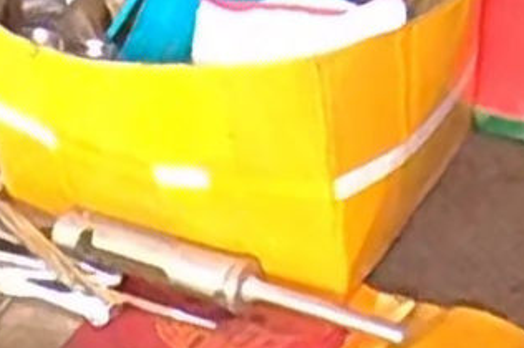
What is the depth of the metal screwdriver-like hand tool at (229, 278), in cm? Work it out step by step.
Edges: (53, 223), (405, 342)
Physical size across the line of sight ~ 13.0 cm
Size in pixels = sqrt((405 - 53)**2 + (342 - 223)**2) = 372 px
Focal length ~ 1210 px
Depth = focal length * physical size / size in pixels = 1210 * 13.0 / 372 = 42.3 cm
